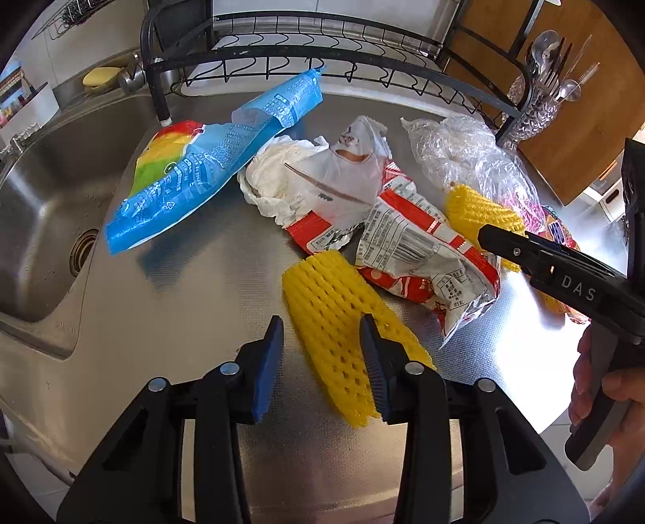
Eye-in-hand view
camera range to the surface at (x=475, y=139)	19cm
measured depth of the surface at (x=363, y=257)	13cm
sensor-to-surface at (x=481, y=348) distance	14cm
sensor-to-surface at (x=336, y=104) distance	22cm
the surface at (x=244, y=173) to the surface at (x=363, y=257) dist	9cm
